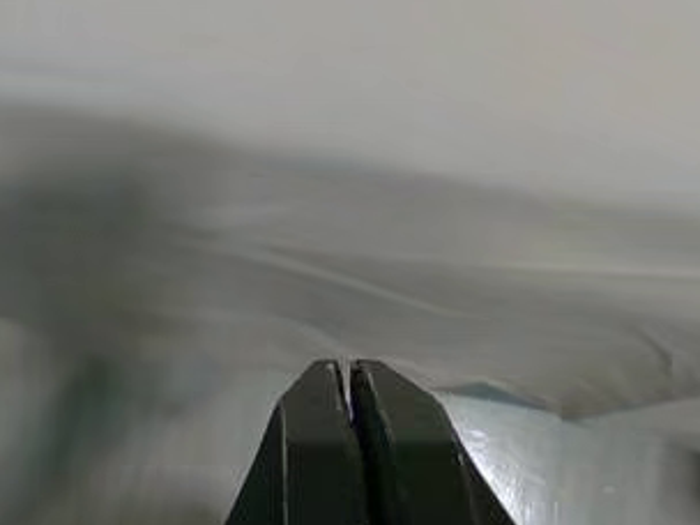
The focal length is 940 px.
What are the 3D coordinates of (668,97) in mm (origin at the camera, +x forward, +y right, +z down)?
(242, 80, -42)

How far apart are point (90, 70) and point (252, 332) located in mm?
158

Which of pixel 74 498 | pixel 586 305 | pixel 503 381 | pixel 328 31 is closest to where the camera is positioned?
pixel 328 31

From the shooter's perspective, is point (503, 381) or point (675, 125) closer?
point (675, 125)

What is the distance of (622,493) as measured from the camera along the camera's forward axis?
680 millimetres

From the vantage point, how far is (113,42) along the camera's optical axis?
23.9 cm

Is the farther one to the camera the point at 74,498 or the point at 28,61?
the point at 74,498

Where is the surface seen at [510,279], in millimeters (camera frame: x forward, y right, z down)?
(268, 45, 5)

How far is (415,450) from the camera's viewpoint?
84 millimetres

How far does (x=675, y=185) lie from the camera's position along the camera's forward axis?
24.3cm

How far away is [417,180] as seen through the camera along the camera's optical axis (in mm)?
243

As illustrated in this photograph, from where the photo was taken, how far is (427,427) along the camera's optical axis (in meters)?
0.088

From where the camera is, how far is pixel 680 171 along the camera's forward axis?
0.796 ft

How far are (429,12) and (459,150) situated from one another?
0.036m

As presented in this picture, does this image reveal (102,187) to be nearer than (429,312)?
Yes

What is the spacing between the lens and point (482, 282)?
271 millimetres

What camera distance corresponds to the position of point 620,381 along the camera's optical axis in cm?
35.7

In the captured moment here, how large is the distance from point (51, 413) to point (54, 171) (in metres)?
0.465

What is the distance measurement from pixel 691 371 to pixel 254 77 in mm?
190

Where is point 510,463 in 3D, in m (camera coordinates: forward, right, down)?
(0.664, 0.112, 0.143)

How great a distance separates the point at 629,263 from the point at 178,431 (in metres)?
0.484

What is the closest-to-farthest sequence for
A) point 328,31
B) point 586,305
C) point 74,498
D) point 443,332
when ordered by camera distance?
point 328,31 < point 586,305 < point 443,332 < point 74,498

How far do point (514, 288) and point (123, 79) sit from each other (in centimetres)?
12.5
